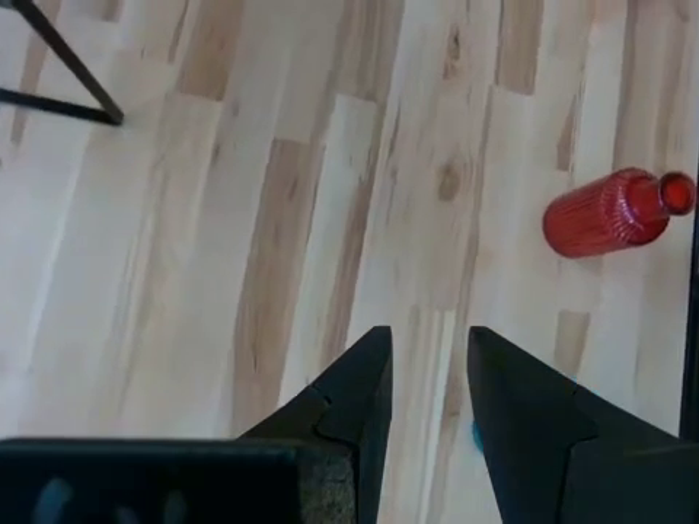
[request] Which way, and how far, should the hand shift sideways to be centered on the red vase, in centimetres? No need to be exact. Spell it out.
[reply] Fourteen centimetres right.
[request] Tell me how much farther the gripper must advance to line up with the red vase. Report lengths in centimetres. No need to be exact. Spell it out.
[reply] Twenty-three centimetres.
